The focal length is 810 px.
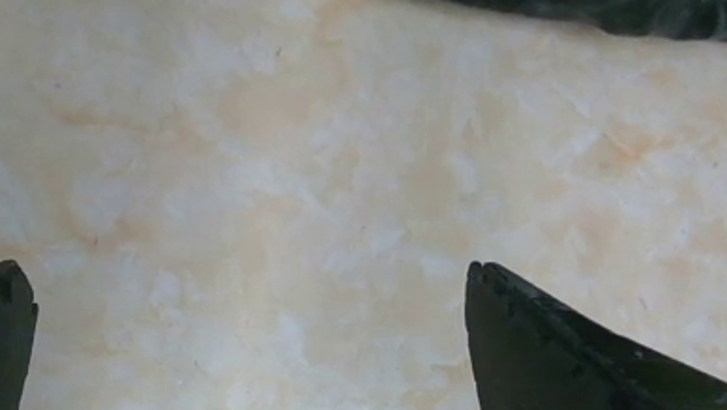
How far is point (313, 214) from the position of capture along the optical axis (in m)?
0.414

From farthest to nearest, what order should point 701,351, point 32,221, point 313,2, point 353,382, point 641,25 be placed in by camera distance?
1. point 701,351
2. point 641,25
3. point 313,2
4. point 353,382
5. point 32,221

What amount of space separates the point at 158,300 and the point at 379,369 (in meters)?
0.118

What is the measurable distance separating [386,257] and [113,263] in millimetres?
141

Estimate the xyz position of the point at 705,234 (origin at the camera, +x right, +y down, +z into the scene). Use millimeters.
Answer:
(204, 18, 524)

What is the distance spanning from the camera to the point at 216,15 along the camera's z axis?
0.411 metres

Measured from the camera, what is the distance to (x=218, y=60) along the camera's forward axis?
0.407 meters

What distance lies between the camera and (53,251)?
355 mm

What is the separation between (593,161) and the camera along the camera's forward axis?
49.8cm

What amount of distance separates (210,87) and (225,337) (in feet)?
0.410

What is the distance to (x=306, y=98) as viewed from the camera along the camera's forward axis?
0.425 meters

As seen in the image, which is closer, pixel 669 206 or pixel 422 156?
pixel 422 156

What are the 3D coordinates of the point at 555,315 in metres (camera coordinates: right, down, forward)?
(0.027, 0.016, 0.121)

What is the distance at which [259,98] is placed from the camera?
1.354 ft

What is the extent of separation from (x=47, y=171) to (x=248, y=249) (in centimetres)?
10.3

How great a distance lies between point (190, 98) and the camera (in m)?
0.397

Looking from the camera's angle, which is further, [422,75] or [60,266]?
[422,75]

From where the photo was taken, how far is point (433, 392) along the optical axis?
42.6 cm

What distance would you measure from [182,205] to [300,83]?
0.304 feet

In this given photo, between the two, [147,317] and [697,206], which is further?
[697,206]

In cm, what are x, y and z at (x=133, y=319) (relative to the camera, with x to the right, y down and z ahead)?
(-10.7, 5.3, 36.6)

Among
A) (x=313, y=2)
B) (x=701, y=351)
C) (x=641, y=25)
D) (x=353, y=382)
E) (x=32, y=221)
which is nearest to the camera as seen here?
(x=32, y=221)

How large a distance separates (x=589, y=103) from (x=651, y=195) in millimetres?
66
